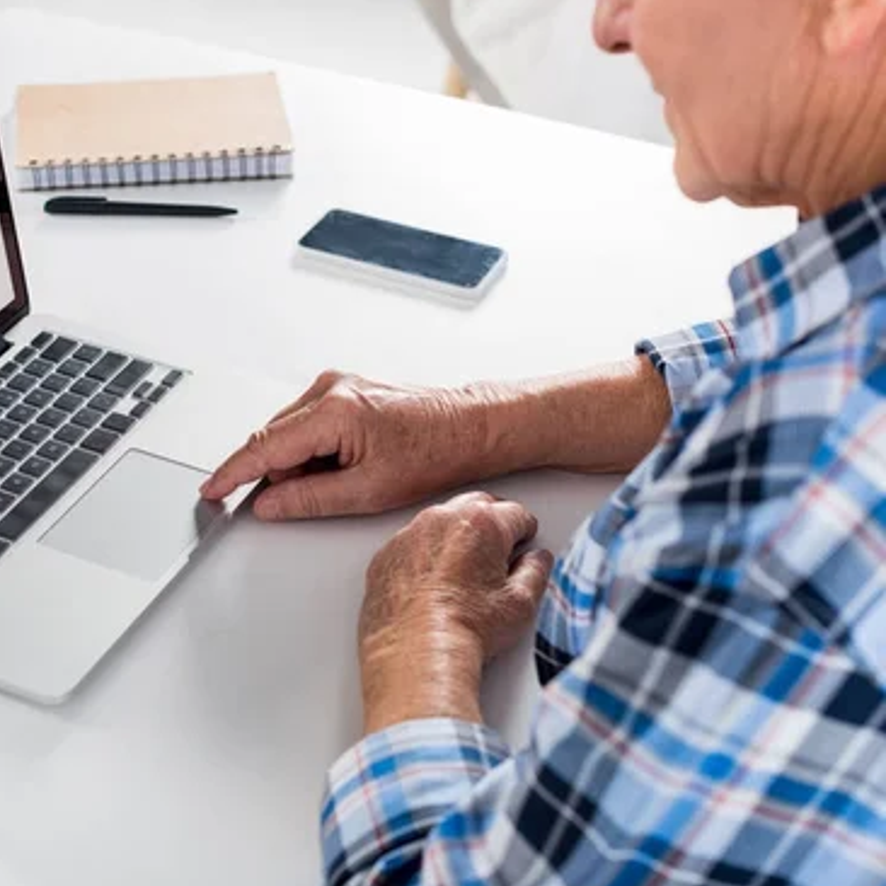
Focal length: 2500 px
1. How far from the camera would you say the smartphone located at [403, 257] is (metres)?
Roughly 1.680 m.
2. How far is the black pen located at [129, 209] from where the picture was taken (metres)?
Roughly 1.752 m.
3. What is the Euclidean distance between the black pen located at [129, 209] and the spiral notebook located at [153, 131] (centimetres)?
Roughly 8.1 cm.
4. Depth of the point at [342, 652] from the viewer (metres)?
Roughly 1.371 m.
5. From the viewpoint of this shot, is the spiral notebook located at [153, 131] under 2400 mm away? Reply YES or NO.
YES.
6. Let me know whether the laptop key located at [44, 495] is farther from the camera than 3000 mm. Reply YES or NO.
NO.
